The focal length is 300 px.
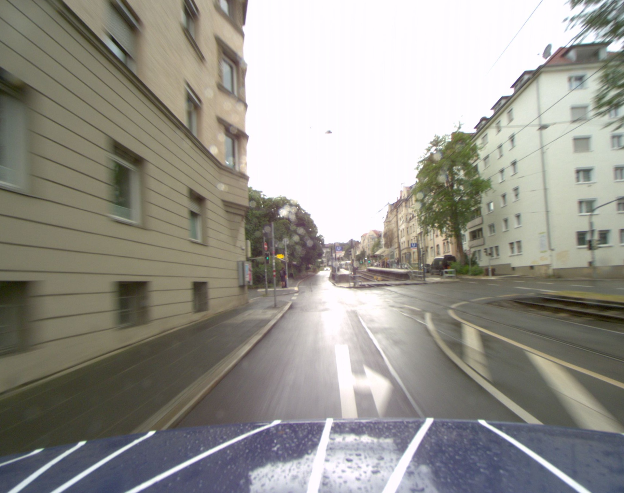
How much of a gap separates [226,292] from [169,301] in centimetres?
374

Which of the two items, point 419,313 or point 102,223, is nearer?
point 102,223

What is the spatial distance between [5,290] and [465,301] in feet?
41.7

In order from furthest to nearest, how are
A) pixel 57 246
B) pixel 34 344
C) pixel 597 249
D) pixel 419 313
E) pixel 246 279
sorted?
1. pixel 597 249
2. pixel 246 279
3. pixel 419 313
4. pixel 57 246
5. pixel 34 344

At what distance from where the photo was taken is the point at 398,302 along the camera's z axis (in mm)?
12776

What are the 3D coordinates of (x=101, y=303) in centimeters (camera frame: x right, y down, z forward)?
(-371, 104, 543)

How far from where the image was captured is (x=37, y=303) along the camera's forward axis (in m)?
4.33

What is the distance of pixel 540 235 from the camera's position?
26191 millimetres

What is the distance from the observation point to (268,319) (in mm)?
9185

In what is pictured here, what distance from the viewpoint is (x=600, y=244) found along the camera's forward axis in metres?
23.9

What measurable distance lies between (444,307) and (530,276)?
21.1 m

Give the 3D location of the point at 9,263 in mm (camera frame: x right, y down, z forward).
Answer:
(-3864, 247, 4063)

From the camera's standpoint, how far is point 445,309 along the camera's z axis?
9.96 meters

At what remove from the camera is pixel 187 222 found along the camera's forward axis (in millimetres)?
8851

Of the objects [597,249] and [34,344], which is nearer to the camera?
[34,344]

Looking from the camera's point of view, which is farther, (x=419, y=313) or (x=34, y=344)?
(x=419, y=313)

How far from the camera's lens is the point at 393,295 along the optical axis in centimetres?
1577

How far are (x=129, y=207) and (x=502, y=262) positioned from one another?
36563mm

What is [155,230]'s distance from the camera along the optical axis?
7.22m

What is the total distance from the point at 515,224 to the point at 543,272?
6.17 metres

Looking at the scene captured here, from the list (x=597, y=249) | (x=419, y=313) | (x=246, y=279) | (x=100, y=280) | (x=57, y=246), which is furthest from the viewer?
(x=597, y=249)

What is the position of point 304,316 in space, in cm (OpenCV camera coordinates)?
(-23, 245, 1003)

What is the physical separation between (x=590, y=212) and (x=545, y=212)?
10.9 feet
